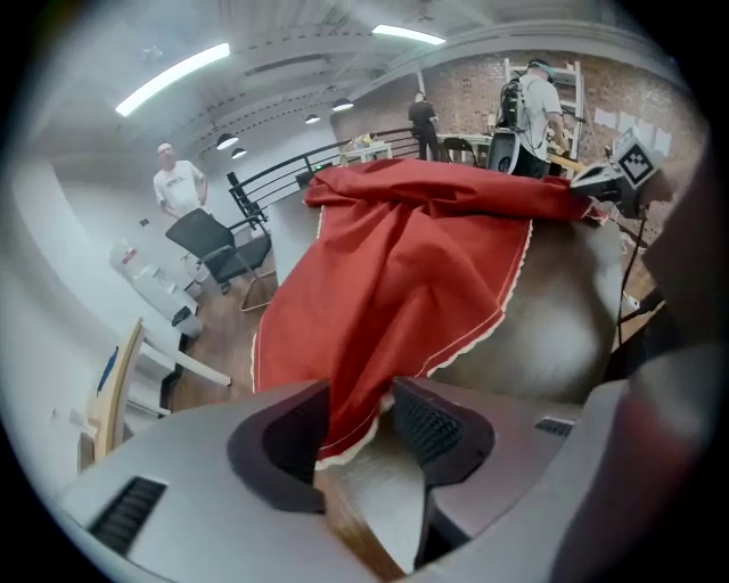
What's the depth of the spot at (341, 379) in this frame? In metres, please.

0.146 m.

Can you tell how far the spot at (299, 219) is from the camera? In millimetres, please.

That's 475 mm.

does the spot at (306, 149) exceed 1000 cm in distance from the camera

no

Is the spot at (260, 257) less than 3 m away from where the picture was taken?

yes

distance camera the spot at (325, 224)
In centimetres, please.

38.9 cm or so.

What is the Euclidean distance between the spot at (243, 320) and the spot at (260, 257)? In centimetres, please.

Approximately 67.9 cm.

